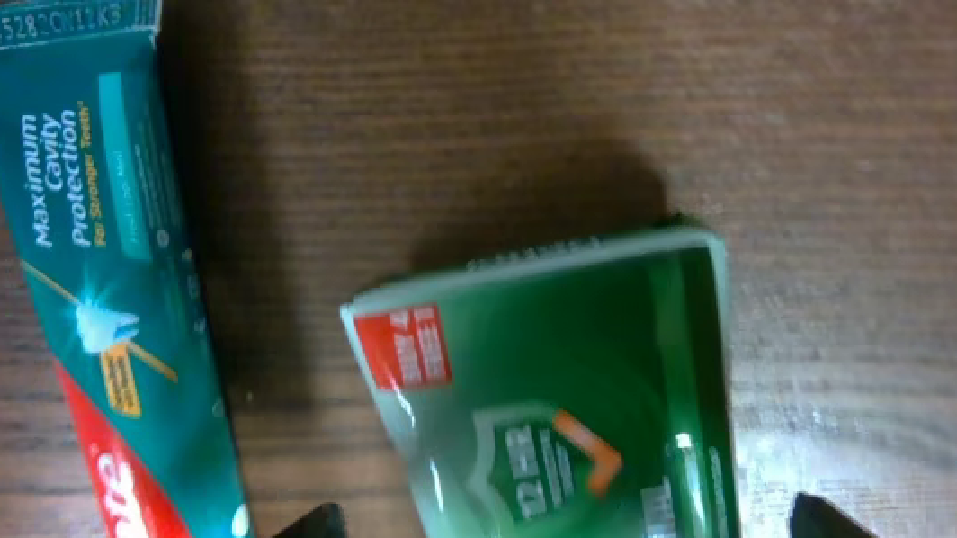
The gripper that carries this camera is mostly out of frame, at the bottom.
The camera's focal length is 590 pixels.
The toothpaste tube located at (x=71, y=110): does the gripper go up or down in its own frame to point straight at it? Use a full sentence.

In the gripper's frame, pointing straight at the toothpaste tube located at (x=71, y=110) requires the gripper to move up.

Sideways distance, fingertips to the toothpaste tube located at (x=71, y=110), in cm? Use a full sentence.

Measured sideways from the fingers, the position of the toothpaste tube located at (x=71, y=110) is 7.2 centimetres to the left.

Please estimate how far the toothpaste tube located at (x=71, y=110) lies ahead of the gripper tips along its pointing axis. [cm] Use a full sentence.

The remaining forward travel before the fingers are even with the toothpaste tube located at (x=71, y=110) is 2.0 centimetres.

